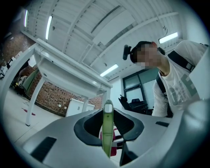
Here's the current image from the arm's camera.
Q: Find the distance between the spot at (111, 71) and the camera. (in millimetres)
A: Somewhere near 3058 mm.
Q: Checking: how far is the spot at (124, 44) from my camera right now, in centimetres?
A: The spot at (124, 44) sits about 171 cm away.
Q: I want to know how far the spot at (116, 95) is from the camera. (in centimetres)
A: I'd say 253 cm.
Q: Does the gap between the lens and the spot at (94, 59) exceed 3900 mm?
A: no
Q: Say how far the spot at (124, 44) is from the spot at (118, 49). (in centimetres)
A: About 35 cm.
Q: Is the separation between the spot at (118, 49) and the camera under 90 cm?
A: no
